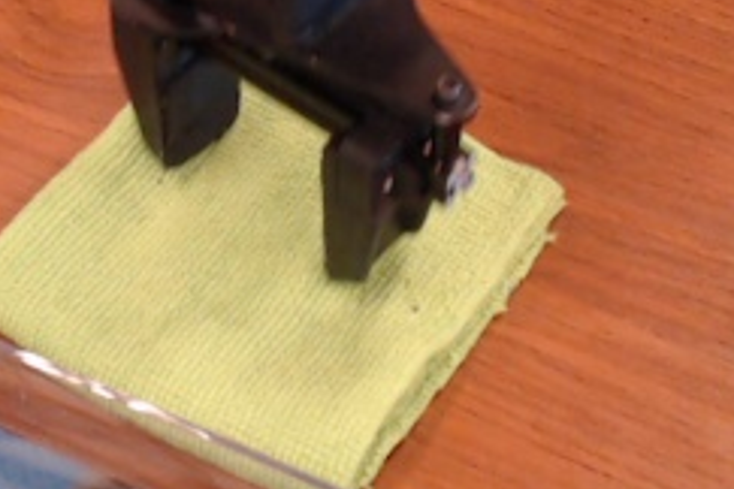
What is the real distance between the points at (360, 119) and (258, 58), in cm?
2.9
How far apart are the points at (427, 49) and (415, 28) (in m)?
0.007
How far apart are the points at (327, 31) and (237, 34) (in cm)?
1.9
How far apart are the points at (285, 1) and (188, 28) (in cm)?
5.0
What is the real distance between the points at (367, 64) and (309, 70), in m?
0.027
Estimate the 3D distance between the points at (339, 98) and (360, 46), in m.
0.019
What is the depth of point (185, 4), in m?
0.412
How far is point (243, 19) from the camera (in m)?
0.382
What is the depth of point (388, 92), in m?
0.368
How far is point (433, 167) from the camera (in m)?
0.377
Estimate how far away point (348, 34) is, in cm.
37.9
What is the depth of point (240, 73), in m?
0.408
